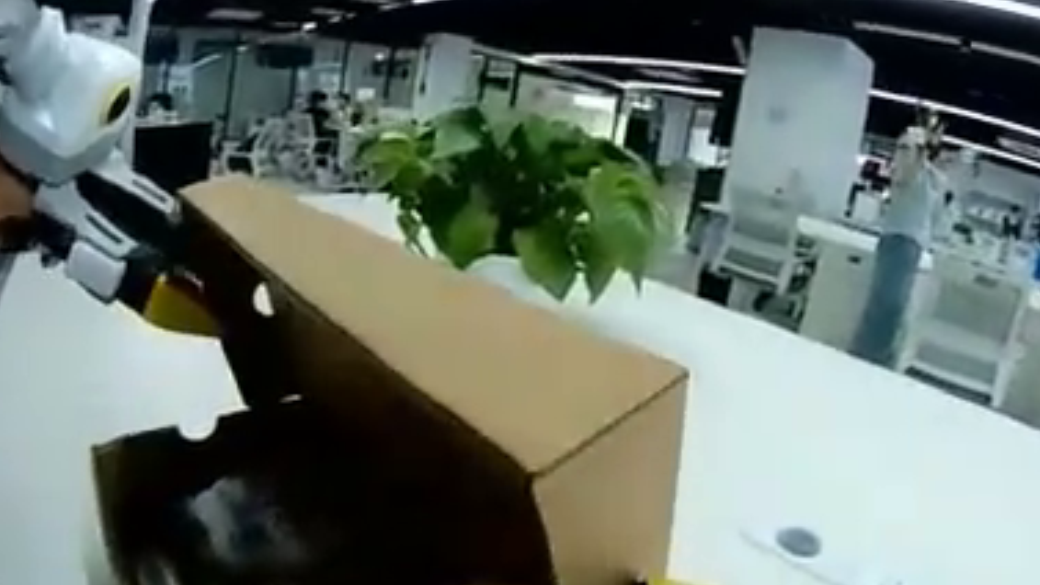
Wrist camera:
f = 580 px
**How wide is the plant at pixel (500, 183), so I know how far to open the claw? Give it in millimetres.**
Close to 159 millimetres.

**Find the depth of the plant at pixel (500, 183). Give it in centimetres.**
Close to 62.0 centimetres.

